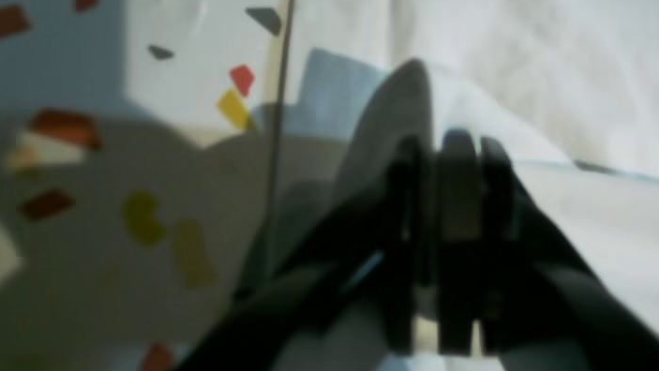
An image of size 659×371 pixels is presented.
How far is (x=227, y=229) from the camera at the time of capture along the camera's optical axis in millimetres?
147

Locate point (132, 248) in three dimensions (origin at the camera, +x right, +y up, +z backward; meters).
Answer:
(-0.048, -0.016, -0.142)

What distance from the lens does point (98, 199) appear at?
143mm

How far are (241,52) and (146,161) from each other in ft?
0.13

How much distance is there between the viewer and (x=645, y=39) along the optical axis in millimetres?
184

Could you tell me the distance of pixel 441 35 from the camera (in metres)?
0.17

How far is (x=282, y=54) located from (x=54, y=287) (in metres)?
0.08

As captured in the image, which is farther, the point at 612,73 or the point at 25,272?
the point at 612,73

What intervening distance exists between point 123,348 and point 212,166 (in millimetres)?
50

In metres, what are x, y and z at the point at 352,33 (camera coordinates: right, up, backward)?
(0.008, 0.047, -0.162)

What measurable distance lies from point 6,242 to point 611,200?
0.18 metres

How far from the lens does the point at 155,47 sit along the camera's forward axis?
151 mm

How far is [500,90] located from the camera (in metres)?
0.17

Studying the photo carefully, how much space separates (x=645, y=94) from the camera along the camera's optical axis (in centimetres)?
18.0

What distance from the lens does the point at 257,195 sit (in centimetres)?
14.9

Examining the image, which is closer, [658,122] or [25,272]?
[25,272]

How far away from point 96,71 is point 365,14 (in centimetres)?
7.5

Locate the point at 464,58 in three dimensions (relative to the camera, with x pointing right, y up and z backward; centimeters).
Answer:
(4.6, 4.3, -16.9)

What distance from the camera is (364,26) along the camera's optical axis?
0.16 meters

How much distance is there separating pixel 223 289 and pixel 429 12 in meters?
0.11
